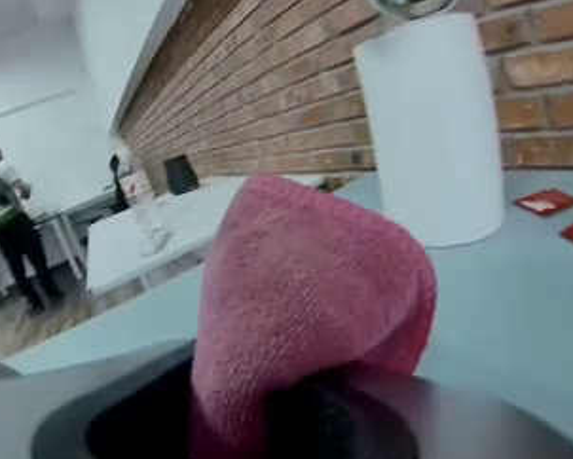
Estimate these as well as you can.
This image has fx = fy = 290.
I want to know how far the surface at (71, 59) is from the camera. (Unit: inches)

It's about 103.1 inches away.

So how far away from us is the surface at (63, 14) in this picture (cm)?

The depth is 234.9 centimetres.

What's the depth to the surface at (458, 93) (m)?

0.229 metres or so.

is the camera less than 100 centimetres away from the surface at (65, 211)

no

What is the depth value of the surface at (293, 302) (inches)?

Its depth is about 3.2 inches.

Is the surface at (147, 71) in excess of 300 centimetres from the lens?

no

